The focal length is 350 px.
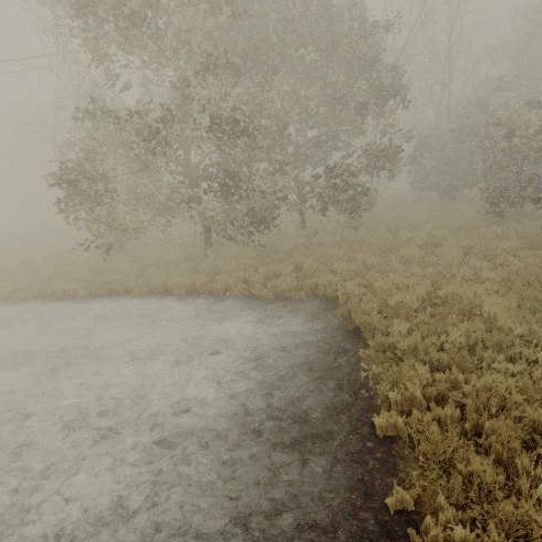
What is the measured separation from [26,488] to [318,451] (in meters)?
4.18

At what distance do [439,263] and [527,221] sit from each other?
6603 mm

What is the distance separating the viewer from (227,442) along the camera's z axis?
5336 mm

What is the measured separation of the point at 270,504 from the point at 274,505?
0.18 feet

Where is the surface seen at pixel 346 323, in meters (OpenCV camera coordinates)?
(1.74, 1.22, 8.32)

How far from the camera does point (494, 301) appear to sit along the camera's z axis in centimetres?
772

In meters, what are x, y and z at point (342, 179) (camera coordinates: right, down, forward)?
(2.93, -3.77, 14.50)

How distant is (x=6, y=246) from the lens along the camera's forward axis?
24.0 m

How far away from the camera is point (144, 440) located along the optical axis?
18.3ft

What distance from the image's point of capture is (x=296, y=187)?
566 inches

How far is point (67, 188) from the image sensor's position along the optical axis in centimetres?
1060

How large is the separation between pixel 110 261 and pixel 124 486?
11978 mm

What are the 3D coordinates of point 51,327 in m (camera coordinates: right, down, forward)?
(-6.86, 1.76, 10.68)

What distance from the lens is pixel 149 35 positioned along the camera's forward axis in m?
10.4

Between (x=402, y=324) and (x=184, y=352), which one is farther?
(x=184, y=352)

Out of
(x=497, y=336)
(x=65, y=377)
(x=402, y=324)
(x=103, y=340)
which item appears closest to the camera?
(x=497, y=336)

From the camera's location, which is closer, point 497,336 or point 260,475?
point 260,475

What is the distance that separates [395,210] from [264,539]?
20407 millimetres

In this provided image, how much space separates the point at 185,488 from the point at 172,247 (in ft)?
48.5

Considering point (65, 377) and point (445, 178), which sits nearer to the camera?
point (65, 377)

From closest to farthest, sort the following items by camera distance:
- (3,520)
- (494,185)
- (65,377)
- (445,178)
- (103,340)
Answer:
(3,520), (65,377), (103,340), (494,185), (445,178)

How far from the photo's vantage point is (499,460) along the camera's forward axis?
442 centimetres

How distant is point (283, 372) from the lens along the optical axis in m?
6.97
